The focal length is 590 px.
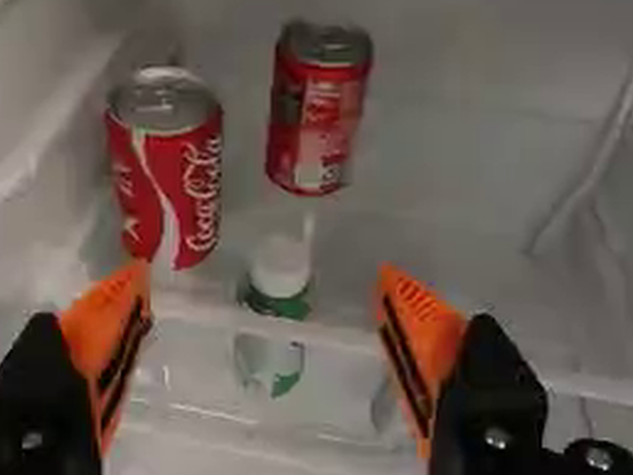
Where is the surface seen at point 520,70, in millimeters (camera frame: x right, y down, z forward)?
(165, -137, 486)

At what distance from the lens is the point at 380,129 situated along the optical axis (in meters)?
0.544

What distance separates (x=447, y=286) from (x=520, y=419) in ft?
1.527

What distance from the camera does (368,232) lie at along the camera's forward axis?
2.009ft

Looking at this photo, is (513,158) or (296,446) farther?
(513,158)

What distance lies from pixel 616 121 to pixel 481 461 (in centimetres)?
44.9

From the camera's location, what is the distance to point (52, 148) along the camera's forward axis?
0.292 metres

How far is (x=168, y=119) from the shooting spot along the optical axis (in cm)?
27.5

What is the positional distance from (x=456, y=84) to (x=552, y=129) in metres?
0.093

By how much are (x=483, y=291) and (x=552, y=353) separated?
82 millimetres

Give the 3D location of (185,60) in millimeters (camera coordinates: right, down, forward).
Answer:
(-115, -156, 498)

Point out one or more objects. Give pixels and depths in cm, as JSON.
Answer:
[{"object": "white cap", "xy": [274, 276], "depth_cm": 38.7}]

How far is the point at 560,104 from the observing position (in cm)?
50.4

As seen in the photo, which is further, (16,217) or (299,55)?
(299,55)

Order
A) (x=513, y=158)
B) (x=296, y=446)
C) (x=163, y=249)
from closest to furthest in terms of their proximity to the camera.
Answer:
(x=163, y=249) → (x=296, y=446) → (x=513, y=158)

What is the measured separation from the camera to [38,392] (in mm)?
124

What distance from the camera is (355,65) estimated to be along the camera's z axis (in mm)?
325

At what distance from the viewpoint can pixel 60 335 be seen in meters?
0.145
